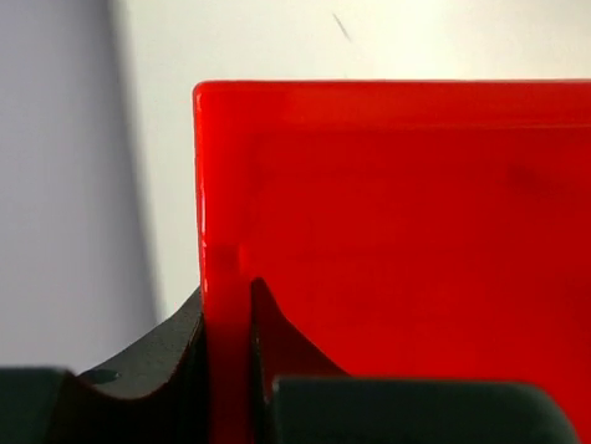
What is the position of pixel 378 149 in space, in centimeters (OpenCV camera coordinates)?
(2.5, -2.2, 15.3)

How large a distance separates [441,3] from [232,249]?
0.786ft

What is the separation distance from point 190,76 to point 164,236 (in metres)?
0.151

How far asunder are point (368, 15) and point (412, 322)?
0.214 meters

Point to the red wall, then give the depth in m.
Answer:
[228,296], 0.102 m

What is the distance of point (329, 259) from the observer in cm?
16.0

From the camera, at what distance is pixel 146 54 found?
1.428 ft

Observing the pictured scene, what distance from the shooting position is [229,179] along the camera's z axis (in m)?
0.095

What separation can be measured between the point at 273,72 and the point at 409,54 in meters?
0.104

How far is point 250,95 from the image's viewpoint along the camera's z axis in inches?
3.64

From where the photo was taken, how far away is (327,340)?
6.44 inches

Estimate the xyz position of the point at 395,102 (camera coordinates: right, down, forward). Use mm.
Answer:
(19, -23, 97)

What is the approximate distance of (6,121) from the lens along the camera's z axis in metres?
0.441

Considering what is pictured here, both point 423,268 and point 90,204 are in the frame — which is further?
point 90,204

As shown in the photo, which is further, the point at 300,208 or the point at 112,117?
the point at 112,117

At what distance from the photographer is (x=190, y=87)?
407 millimetres

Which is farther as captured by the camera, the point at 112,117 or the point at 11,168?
the point at 112,117

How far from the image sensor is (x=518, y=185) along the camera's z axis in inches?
6.22
